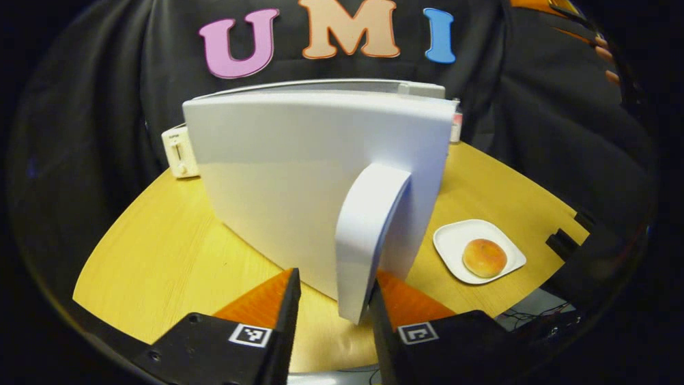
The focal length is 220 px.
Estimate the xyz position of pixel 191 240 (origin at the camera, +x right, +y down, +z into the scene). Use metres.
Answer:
(-0.264, 0.102, 0.312)

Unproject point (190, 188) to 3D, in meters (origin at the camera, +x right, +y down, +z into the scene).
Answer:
(-0.398, -0.007, 0.475)

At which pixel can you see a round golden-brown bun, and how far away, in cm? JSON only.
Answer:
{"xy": [484, 257], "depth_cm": 24.8}

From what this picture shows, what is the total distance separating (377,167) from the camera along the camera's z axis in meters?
0.10

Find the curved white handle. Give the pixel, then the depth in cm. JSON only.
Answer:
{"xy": [365, 236], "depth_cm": 8.8}

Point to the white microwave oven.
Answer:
(317, 87)

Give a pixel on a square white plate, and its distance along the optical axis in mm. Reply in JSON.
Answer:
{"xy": [450, 246], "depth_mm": 308}

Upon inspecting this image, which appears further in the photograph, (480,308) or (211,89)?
(211,89)

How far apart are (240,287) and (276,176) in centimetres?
20.7

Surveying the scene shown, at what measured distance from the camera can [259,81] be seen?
0.63 metres

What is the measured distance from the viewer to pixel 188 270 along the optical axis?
0.25 metres

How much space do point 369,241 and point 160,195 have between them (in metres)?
0.60

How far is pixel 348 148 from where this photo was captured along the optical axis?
106 mm

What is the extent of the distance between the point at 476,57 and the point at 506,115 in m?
0.35

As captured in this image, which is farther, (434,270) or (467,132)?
(467,132)

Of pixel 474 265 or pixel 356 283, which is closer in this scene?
pixel 356 283

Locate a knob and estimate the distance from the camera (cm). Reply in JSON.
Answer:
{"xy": [183, 169], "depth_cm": 49.7}

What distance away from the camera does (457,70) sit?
684mm

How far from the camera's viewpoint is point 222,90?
0.62 meters

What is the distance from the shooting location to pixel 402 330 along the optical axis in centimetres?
7.1

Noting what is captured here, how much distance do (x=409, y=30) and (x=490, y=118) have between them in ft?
2.01

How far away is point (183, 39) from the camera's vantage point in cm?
44.5
